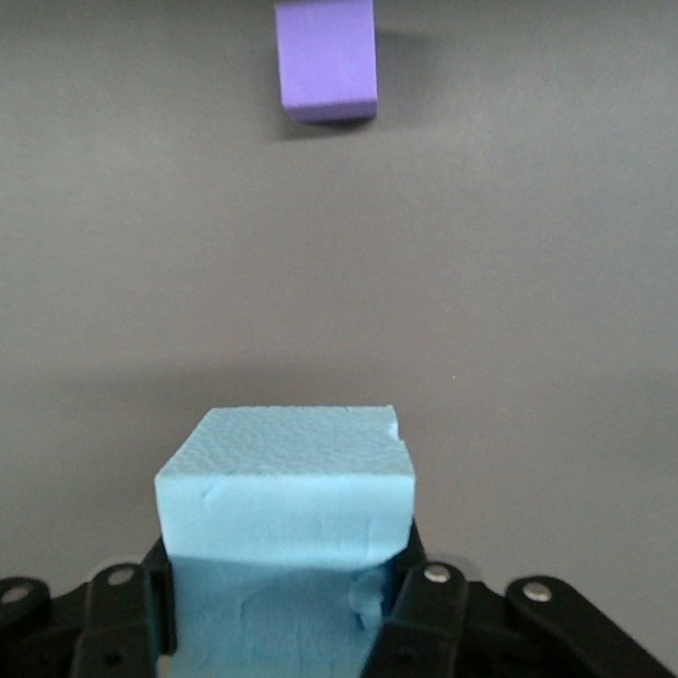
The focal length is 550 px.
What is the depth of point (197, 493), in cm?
11.7
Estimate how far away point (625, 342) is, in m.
0.414
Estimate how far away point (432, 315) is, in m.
0.426
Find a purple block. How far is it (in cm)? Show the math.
Location: (325, 60)
Edges: (279, 64), (376, 57)
Span in the image = √((376 - 279)² + (64 - 57)²) = 97 px
True span ≈ 6.1 cm
Depth = focal length · true span / span in the image = 550 · 6.1 / 97 = 34.6 cm
